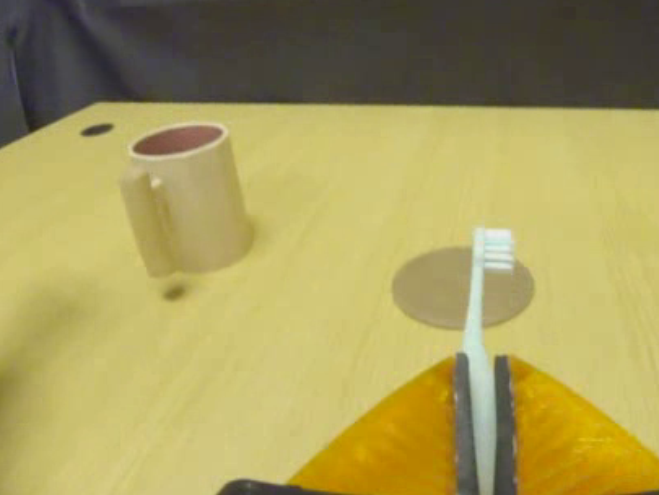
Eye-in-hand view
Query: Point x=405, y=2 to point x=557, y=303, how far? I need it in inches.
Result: 19.8in.
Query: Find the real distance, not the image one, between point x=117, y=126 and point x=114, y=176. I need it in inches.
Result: 9.2in.
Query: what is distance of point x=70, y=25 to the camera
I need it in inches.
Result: 34.8in.
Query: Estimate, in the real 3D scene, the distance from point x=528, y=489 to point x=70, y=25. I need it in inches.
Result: 44.1in.
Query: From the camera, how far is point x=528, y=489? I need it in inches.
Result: 3.4in.
